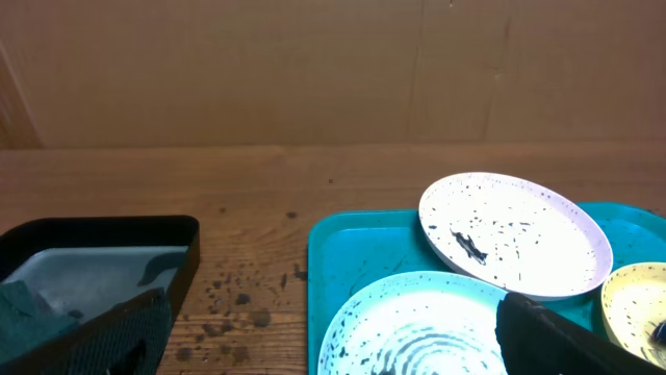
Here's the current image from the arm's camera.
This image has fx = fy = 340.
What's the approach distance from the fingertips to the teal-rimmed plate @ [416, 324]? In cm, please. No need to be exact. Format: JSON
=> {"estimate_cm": 13}
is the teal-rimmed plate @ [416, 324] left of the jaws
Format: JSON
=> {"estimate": false}
